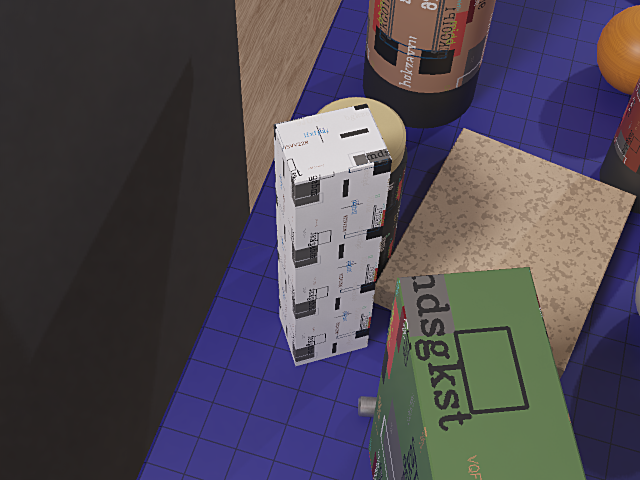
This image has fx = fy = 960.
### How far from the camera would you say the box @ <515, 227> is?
Close to 65.3 centimetres.

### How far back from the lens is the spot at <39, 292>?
Maybe 78.8 centimetres.

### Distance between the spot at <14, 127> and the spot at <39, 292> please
My estimate is 16.7 centimetres.

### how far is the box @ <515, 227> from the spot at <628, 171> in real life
9.0 centimetres or so.

